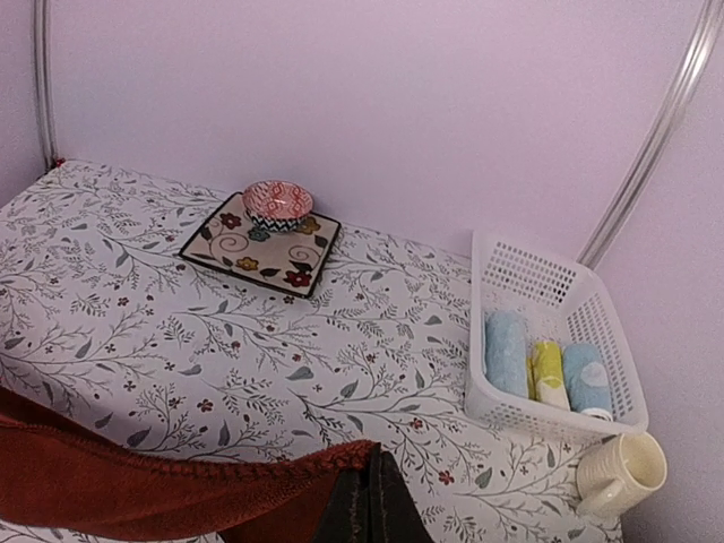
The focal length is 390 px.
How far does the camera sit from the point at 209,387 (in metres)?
0.399

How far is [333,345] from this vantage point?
0.492 meters

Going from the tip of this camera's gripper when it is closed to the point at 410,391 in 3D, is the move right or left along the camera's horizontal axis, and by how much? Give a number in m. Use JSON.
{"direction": "right", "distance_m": 0.056}

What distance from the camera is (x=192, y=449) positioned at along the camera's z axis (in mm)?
337

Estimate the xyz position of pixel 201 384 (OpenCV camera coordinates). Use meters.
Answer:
(-0.184, 0.130, 0.399)

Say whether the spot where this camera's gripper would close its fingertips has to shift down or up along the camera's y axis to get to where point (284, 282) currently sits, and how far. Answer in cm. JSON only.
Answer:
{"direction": "up", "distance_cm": 3.4}

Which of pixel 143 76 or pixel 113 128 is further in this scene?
pixel 113 128

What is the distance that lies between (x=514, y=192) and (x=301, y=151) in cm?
38.1

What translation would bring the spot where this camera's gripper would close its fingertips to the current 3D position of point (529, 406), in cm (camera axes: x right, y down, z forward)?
(17.0, 9.0, 26.3)

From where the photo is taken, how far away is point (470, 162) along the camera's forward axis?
619 mm

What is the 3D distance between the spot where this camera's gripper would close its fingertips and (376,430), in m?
0.343

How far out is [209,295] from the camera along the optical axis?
50.1 centimetres

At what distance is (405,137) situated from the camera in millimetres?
607

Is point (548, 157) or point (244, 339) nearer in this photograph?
point (244, 339)

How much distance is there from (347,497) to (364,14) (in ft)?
1.971

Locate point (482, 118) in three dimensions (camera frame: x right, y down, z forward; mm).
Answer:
(191, -243, 569)

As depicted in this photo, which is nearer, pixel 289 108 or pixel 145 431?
pixel 145 431

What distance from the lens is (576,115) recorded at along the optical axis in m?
0.538

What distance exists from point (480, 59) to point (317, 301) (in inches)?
17.40

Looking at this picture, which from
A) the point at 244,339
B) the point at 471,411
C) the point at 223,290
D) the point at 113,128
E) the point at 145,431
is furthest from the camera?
the point at 113,128

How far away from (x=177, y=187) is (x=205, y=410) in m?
0.478

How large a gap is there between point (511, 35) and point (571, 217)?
1.155 ft

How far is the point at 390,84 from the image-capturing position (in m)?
0.555

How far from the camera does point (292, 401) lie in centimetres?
41.6

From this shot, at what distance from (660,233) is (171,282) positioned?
76.8 cm

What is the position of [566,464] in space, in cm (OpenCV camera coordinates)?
(26.7, 25.8, 41.7)

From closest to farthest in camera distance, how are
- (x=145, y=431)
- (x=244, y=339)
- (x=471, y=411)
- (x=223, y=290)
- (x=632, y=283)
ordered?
(x=145, y=431) < (x=471, y=411) < (x=244, y=339) < (x=223, y=290) < (x=632, y=283)
